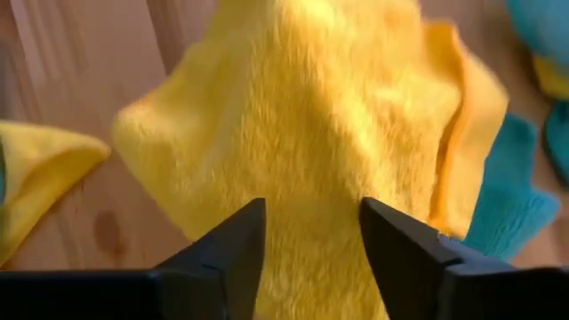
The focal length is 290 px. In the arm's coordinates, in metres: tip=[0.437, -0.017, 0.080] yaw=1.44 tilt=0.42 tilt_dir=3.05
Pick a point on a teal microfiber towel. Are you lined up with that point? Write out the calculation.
Teal microfiber towel: at (556, 137)
Going straight down, the gripper lands at: (316, 207)
Gap right in the image ≈ 0.162 m
Gap up in the image ≈ 0.039 m
Image right, in the arm's axes = (cos(yaw), sin(yaw)) = (cos(1.44), sin(1.44)) = (0.130, 0.991)
Image up, in the arm's axes = (-sin(yaw), cos(yaw)) = (-0.991, 0.130)
Move = gap right × image right + gap up × image up = 0.162 × (0.130, 0.991) + 0.039 × (-0.991, 0.130) = (-0.018, 0.166) m
Goal = tip + move = (0.437, -0.017) + (-0.018, 0.166) = (0.419, 0.149) m
Distance to move = √((-0.018)² + 0.166²) = 0.167 m
Lined up (within 0.02 m)? 0.167 ≥ 0.02, so no
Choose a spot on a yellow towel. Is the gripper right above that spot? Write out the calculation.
Yellow towel: at (331, 103)
Going straight down, the gripper lands at: (316, 207)
Gap right in the image ≈ 0.005 m
Gap up in the image ≈ 0.040 m
Image right, in the arm's axes = (cos(yaw), sin(yaw)) = (cos(1.44), sin(1.44)) = (0.130, 0.991)
Image up, in the arm's axes = (-sin(yaw), cos(yaw)) = (-0.991, 0.130)
Move = gap right × image right + gap up × image up = 0.005 × (0.130, 0.991) + 0.040 × (-0.991, 0.130) = (-0.039, 0.010) m
Goal = tip + move = (0.437, -0.017) + (-0.039, 0.010) = (0.398, -0.007) m
Distance to move = √((-0.039)² + 0.010²) = 0.040 m
Lined up (within 0.02 m)? 0.040 ≥ 0.02, so no
